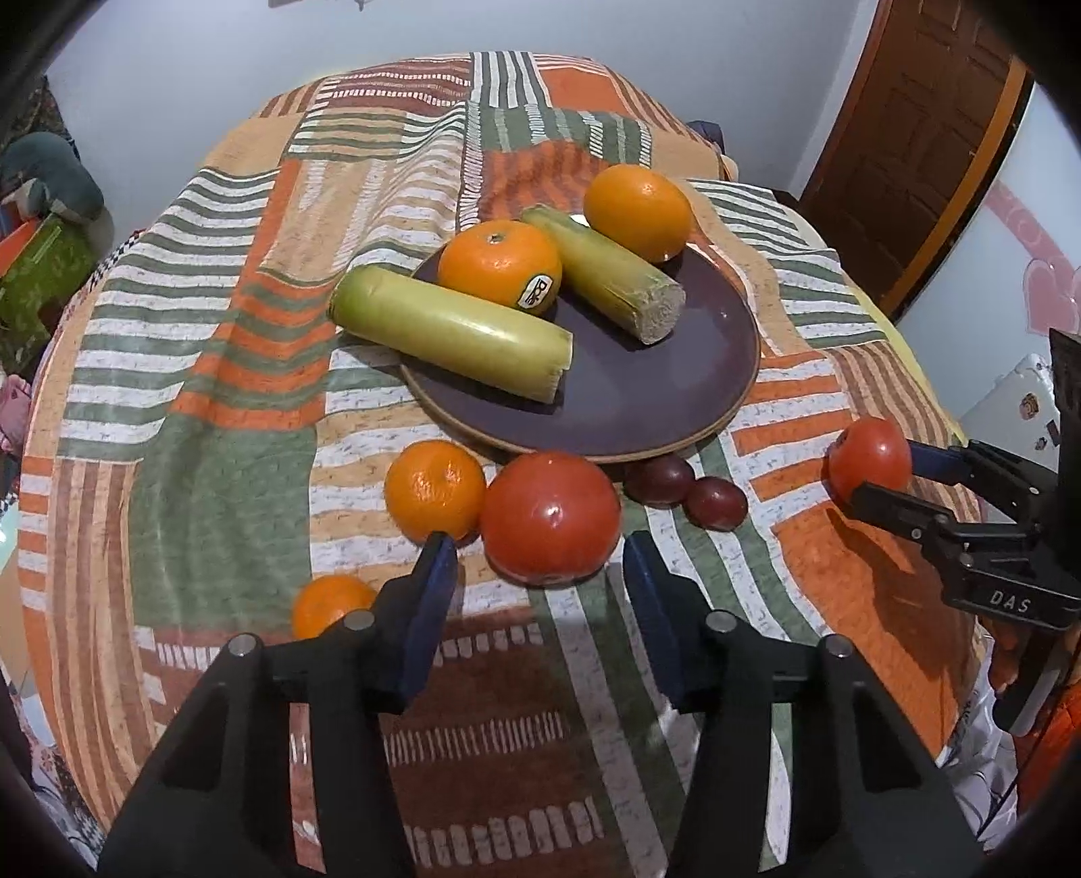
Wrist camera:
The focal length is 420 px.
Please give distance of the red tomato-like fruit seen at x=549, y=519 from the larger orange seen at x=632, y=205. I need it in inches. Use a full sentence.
A straight line from the red tomato-like fruit seen at x=549, y=519 to the larger orange seen at x=632, y=205 would be 6.9 inches long.

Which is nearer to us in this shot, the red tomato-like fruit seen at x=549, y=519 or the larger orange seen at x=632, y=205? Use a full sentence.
Between the red tomato-like fruit seen at x=549, y=519 and the larger orange seen at x=632, y=205, the one closer to the camera is the red tomato-like fruit.

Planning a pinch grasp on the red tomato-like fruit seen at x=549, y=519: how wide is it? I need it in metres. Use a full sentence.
A grasp on the red tomato-like fruit seen at x=549, y=519 requires a jaw opening of about 0.044 metres.

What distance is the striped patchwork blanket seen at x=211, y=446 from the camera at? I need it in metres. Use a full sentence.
The camera is separated from the striped patchwork blanket seen at x=211, y=446 by 0.153 metres.

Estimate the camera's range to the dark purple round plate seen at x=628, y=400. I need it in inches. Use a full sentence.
From the lens, the dark purple round plate seen at x=628, y=400 is about 7.5 inches away.

